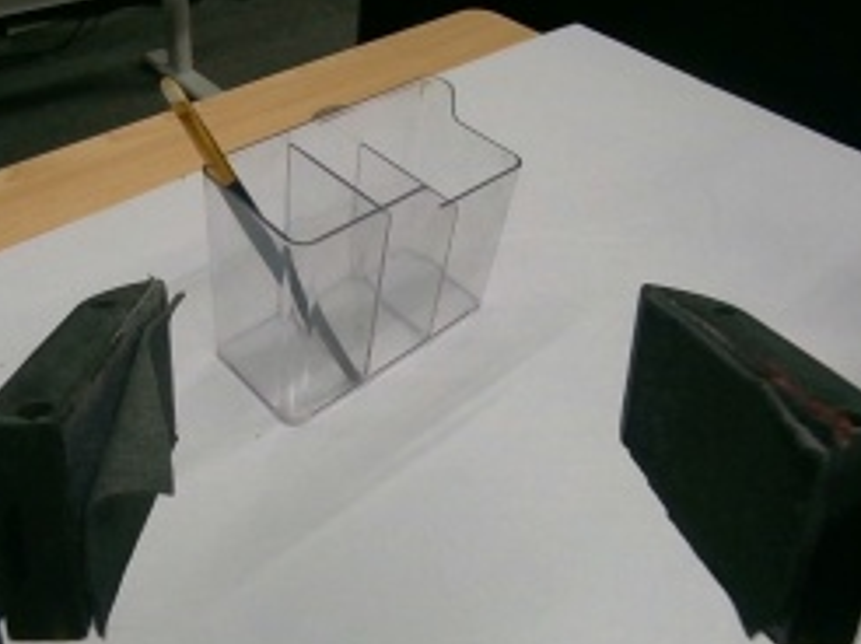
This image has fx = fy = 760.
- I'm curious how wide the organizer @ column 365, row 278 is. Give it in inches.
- 5.7 inches
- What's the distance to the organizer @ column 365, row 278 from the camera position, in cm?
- 29.1 centimetres
